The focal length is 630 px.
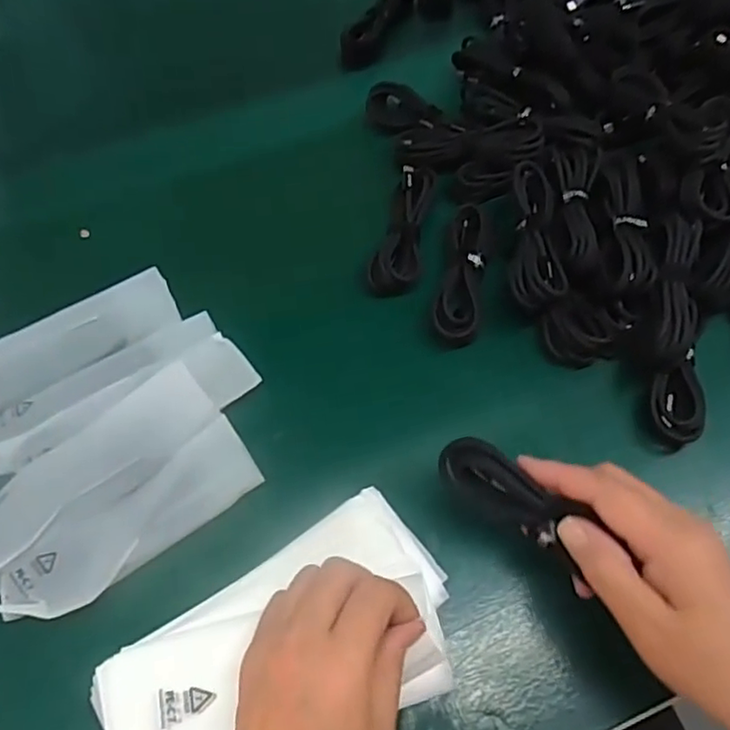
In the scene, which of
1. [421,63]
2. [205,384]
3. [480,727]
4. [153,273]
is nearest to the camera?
[480,727]

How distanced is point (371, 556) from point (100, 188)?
404mm

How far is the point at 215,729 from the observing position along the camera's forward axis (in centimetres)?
31.4

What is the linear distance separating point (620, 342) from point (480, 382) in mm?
97

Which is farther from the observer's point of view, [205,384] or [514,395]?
[514,395]

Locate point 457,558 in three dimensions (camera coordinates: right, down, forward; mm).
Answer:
(53, 111, 361)

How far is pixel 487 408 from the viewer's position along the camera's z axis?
1.466ft

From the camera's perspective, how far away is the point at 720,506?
37.0 cm

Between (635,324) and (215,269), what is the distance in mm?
297

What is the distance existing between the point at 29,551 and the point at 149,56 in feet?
1.66

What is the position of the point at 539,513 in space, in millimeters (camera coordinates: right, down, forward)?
(88, 75, 317)

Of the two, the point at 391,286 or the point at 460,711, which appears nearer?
the point at 460,711

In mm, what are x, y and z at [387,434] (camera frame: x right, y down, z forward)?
(17, 52, 473)

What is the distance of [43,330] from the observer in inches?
15.87

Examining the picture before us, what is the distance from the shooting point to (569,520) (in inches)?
11.89

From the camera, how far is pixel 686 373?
39.0 cm

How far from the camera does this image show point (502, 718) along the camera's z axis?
12.65 inches

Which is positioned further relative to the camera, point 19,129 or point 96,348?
point 19,129

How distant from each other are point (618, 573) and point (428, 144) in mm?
343

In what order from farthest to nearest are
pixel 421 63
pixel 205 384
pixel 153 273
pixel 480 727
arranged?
pixel 421 63
pixel 153 273
pixel 205 384
pixel 480 727

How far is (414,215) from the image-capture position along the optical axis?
0.46 metres

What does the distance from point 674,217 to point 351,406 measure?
10.09 inches

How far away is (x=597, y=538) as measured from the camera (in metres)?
0.29
